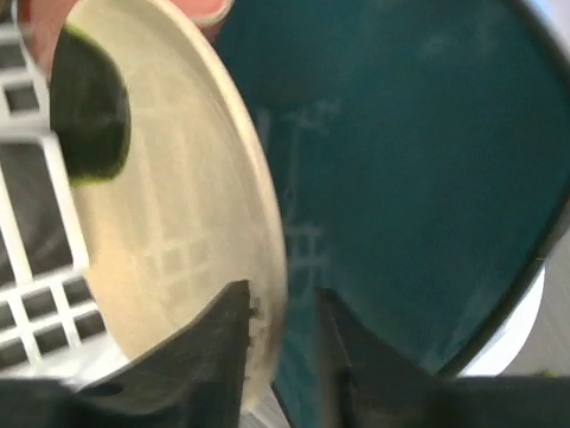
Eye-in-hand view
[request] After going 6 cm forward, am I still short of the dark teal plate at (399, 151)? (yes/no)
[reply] No
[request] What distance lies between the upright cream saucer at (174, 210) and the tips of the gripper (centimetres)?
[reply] 5.0
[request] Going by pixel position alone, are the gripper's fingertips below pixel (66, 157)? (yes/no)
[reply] Yes
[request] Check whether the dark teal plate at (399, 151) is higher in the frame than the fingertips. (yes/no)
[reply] Yes
